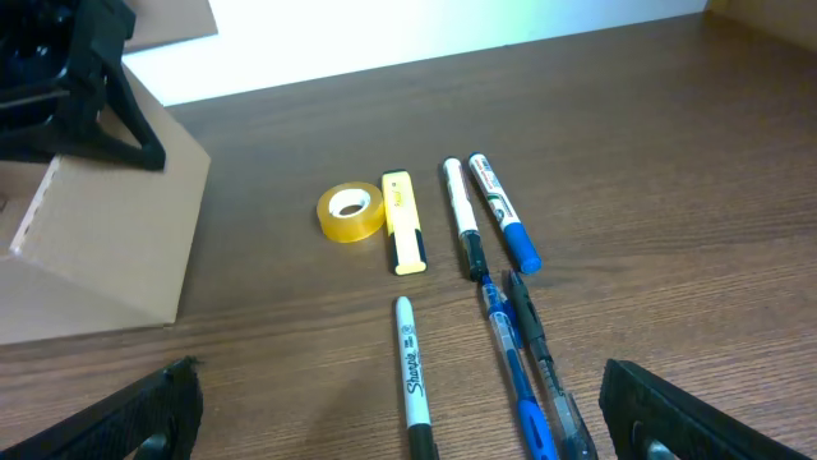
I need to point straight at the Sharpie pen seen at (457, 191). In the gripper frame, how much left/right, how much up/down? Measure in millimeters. It's 42 millimeters to the right and 43 millimeters down.
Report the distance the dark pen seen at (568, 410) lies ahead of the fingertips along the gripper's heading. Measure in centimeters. Around 8.6 centimeters to go.
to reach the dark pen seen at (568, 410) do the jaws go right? Yes
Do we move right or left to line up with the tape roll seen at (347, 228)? Pretty sure it's left.
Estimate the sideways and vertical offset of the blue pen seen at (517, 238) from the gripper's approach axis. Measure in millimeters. The in-plane displacement from the gripper axis to the blue pen seen at (517, 238) amounts to 79 millimeters to the right and 58 millimeters down.
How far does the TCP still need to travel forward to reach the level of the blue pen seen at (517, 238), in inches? About 7.7 inches along the axis.
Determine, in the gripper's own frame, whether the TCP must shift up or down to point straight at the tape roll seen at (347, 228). In the gripper's frame, pointing straight at the tape roll seen at (347, 228) requires the gripper to move down.
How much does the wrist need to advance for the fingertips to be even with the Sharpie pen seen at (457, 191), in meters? Approximately 0.253 meters.
